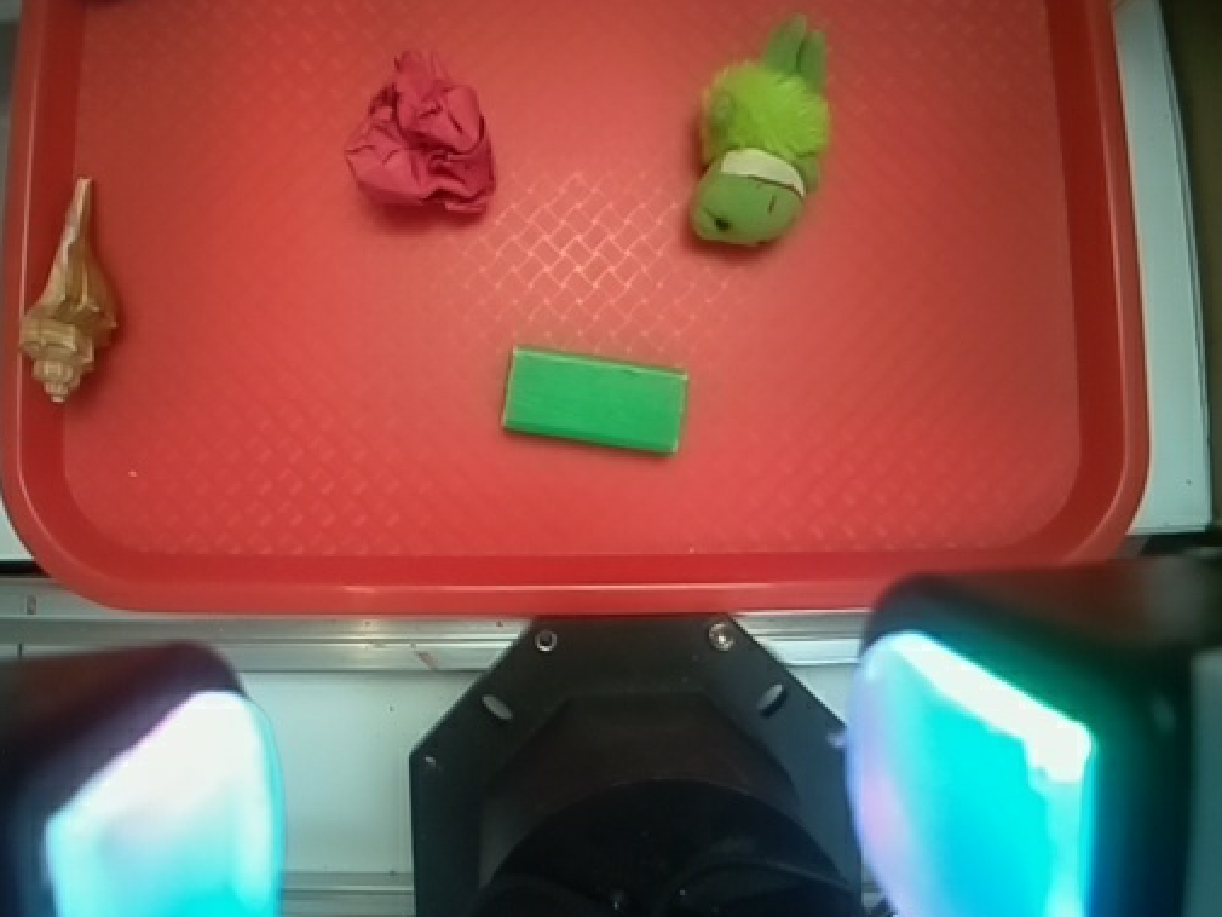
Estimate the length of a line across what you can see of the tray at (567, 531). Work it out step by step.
Real span ≈ 39.8 cm
Edge pixels: (8, 215), (1131, 215)
Span in pixels = 1131 − 8 = 1123 px
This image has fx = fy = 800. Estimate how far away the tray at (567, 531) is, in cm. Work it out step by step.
Depth = focal length × real span / span in pixels = 800 × 39.8 / 1123 = 28.4 cm
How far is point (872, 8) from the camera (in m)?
0.294
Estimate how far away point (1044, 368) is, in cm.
28.8
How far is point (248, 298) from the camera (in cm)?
28.0
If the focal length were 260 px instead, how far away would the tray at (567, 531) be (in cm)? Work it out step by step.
Depth = focal length × real span / span in pixels = 260 × 39.8 / 1123 = 9.2 cm
